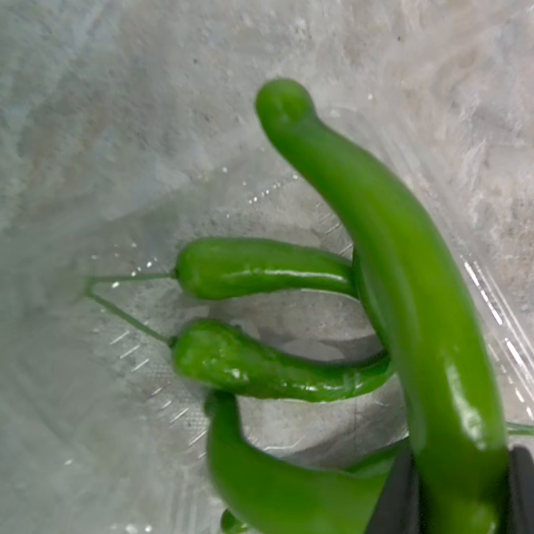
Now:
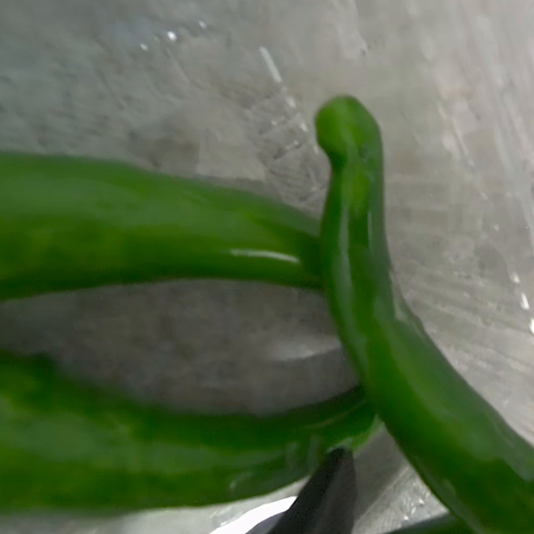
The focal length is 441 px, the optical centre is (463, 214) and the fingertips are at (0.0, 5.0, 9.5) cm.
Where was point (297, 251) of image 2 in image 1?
[343, 279]
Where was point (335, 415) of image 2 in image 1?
[369, 365]
